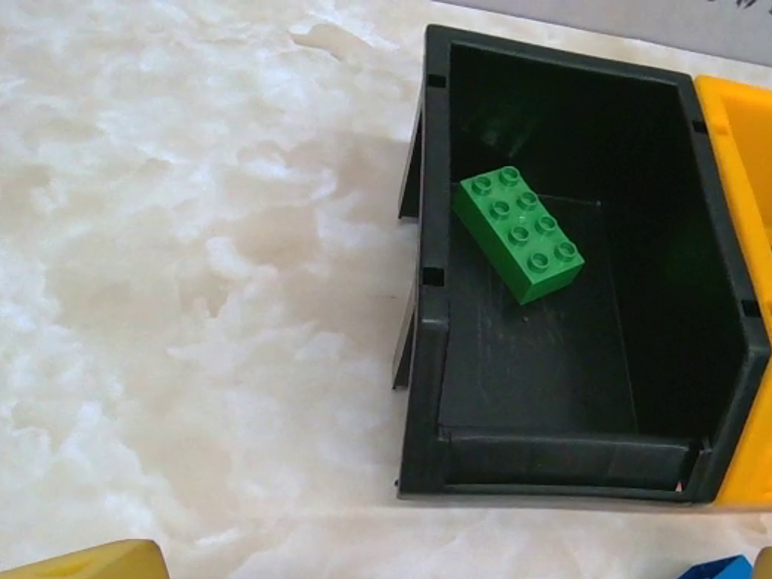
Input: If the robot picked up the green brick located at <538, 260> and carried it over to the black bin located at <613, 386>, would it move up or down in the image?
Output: Down
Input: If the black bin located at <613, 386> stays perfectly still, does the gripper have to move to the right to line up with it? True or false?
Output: True
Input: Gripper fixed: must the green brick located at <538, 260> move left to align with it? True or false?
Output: True
